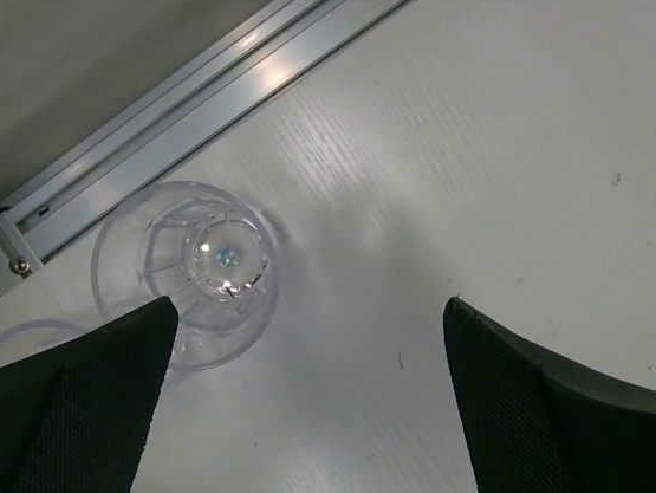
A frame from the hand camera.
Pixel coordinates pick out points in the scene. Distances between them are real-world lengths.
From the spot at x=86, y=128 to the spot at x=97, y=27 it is 81 mm.
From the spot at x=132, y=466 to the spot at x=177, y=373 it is 188 mm.
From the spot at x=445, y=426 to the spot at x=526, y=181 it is 159 mm.
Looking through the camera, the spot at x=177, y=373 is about 295 mm away.
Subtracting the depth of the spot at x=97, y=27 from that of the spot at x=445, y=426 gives 51 mm.
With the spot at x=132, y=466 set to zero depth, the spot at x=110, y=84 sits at 173 mm.
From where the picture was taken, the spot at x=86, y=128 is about 302 mm away.
